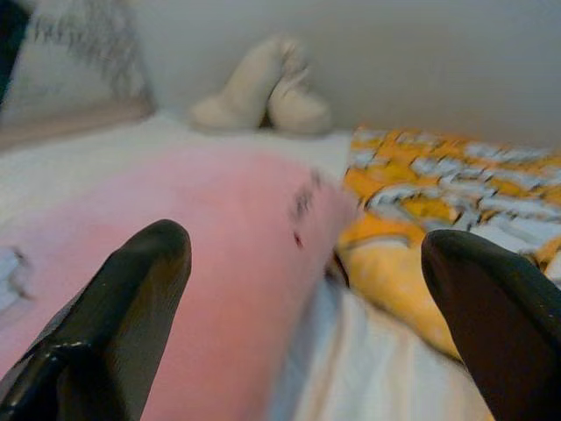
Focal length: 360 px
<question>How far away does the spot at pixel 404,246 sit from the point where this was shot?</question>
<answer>~39.7 centimeters</answer>
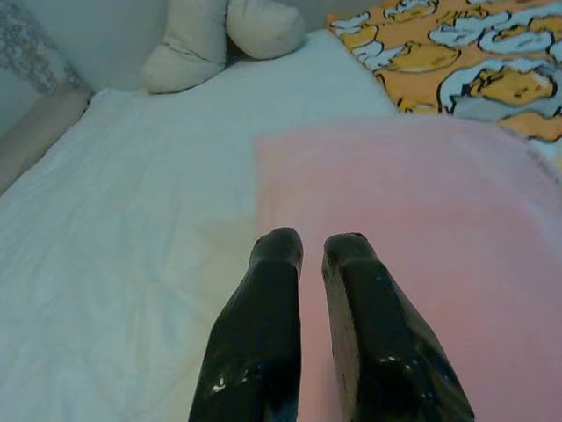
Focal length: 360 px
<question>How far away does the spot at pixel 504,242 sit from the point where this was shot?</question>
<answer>~19.1 centimeters</answer>
